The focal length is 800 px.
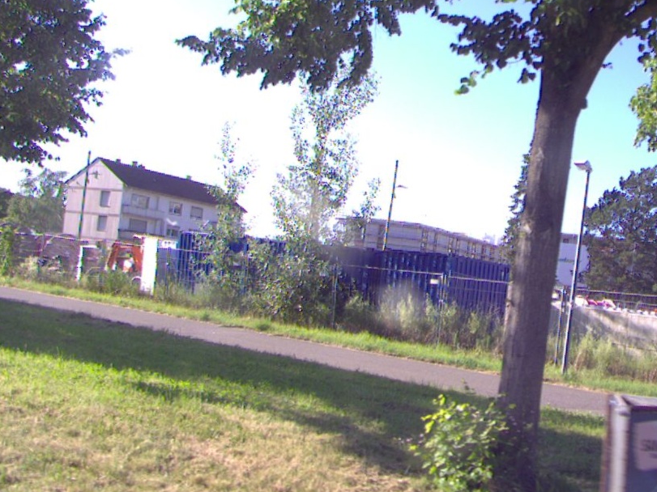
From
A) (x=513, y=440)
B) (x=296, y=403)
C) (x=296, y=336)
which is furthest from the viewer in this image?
(x=296, y=336)

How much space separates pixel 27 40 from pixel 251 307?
1322 cm

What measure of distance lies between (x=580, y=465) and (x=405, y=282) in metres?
14.6

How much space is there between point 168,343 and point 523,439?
10.8 m

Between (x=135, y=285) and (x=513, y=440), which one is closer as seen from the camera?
(x=513, y=440)

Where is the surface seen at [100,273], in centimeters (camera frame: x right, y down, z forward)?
(-752, 102, 2949)

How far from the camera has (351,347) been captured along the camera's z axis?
19.6 metres

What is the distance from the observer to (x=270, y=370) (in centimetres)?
1349

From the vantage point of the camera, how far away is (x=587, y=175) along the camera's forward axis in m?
16.4

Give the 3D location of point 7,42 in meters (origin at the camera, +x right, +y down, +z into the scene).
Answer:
(-4.59, -2.84, 13.36)

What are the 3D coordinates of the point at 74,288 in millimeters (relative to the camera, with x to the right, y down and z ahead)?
(-8668, 1524, 30484)

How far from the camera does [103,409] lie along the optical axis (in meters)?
8.05

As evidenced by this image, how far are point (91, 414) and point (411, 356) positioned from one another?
1136 centimetres

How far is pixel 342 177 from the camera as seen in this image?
82.6 ft

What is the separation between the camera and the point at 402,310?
20.9 metres

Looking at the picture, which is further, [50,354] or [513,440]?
[50,354]

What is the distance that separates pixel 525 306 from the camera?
6564 millimetres

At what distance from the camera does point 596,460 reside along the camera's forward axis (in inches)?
316

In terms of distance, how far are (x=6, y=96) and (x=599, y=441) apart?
29.0 feet

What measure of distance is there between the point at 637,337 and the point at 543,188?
13201 mm

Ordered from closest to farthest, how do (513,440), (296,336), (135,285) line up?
(513,440) → (296,336) → (135,285)

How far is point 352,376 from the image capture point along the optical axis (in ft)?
44.5
